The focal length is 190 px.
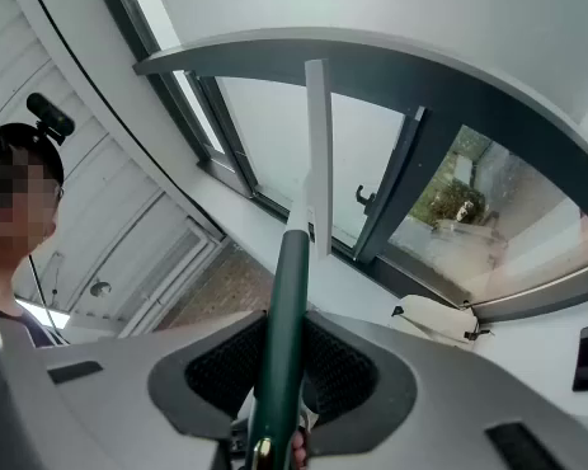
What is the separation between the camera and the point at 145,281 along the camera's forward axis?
2.03 meters

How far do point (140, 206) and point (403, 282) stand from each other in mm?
2222

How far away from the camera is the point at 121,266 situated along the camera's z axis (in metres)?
1.66

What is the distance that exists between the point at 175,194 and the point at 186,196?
117 mm

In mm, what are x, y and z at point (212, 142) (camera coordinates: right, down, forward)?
(-635, -716, 1329)

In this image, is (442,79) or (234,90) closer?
(442,79)

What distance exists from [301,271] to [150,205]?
2122 mm

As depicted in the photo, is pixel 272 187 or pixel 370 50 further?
pixel 272 187

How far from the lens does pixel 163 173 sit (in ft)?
4.64

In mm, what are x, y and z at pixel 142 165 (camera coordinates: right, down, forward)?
(-1209, -539, 1229)

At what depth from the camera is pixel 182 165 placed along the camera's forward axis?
1461 mm

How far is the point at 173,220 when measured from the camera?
77.93 inches

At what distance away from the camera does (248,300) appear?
7.061 ft

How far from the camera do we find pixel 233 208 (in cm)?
131.3

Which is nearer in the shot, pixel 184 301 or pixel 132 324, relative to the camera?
pixel 132 324

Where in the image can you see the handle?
[285, 282]

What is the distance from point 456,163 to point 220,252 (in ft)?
8.08

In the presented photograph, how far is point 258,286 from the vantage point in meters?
2.21
